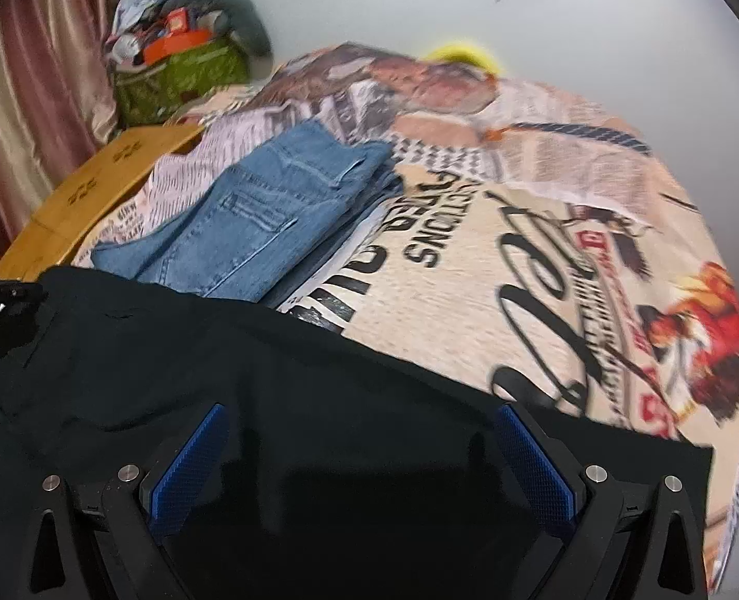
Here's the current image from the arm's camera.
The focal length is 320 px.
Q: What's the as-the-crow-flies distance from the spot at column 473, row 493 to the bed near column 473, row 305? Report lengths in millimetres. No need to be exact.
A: roughly 102 millimetres
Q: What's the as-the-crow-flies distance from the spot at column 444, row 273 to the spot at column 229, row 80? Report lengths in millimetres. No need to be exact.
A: roughly 1528 millimetres
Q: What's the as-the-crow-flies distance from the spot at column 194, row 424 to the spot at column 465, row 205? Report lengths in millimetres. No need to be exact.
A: roughly 244 millimetres
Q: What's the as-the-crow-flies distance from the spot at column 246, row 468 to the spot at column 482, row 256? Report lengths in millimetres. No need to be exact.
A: roughly 180 millimetres
